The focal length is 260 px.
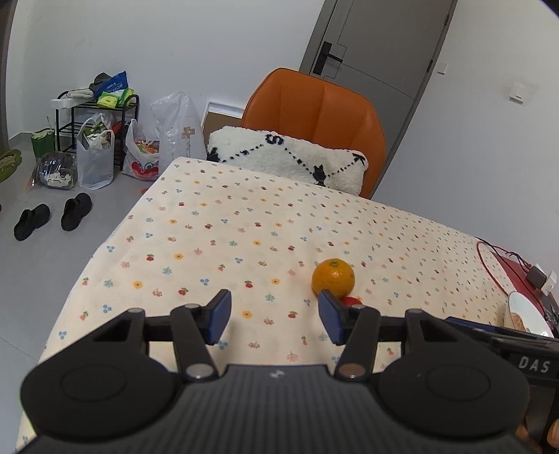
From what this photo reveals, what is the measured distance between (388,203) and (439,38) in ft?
4.526

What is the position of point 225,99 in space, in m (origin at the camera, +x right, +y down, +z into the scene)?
(-0.338, -0.880, 1.526)

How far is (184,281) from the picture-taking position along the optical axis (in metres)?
0.201

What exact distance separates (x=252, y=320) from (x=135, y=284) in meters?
0.098

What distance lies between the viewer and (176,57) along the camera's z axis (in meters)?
1.301

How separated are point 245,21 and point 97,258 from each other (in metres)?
1.674

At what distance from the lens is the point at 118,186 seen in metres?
1.411

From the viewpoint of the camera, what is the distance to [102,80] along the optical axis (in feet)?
4.000

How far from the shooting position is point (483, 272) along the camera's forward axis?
0.392 meters

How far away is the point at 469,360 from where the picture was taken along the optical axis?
0.052 metres

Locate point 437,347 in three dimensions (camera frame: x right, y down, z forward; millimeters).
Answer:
(48, 34, 62)

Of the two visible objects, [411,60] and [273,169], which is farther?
[411,60]

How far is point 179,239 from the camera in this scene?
23.5 cm

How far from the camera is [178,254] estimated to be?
22.1cm

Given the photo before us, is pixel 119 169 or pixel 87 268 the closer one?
pixel 87 268

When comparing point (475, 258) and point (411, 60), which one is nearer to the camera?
point (475, 258)

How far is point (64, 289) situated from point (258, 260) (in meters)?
1.051

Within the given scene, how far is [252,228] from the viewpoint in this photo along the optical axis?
0.282 m

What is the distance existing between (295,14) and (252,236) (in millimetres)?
1638

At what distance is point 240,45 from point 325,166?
3.899 ft

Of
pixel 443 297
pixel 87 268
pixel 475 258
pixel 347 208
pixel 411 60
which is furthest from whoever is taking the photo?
pixel 411 60

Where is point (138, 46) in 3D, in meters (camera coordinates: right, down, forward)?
(-0.915, -1.242, 1.201)

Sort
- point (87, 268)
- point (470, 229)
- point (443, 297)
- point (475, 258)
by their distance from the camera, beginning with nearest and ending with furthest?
1. point (87, 268)
2. point (443, 297)
3. point (475, 258)
4. point (470, 229)
